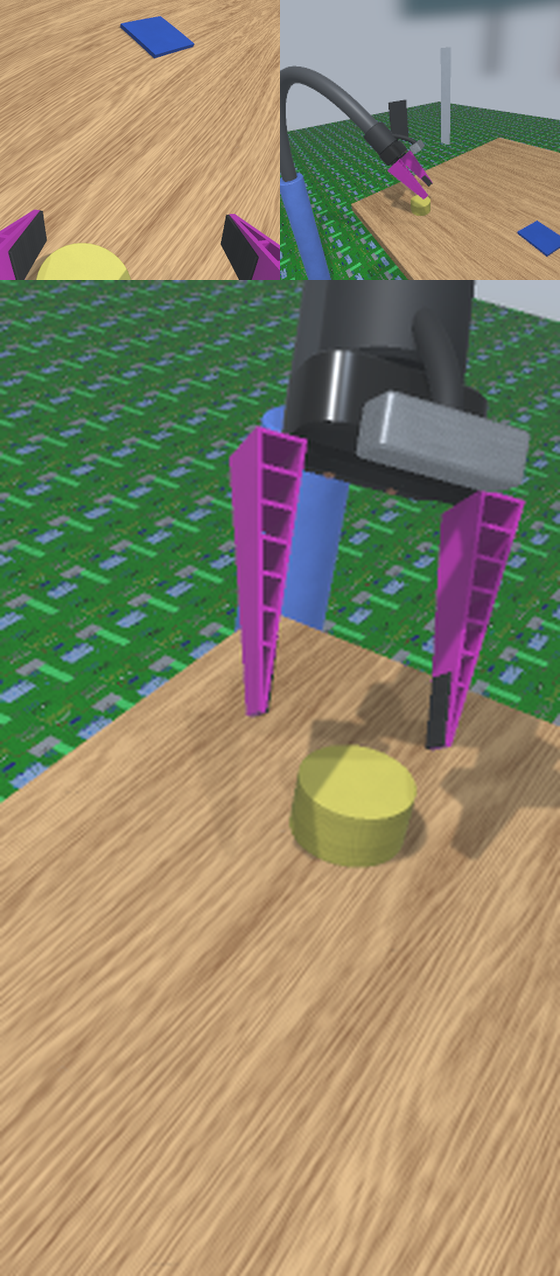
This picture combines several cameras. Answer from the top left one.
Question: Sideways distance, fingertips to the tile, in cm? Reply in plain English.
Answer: Around 3.0 centimeters to the right.

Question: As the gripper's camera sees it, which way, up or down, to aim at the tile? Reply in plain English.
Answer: Direction: up.

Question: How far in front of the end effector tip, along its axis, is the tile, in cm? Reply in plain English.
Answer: Roughly 25.8 centimeters.

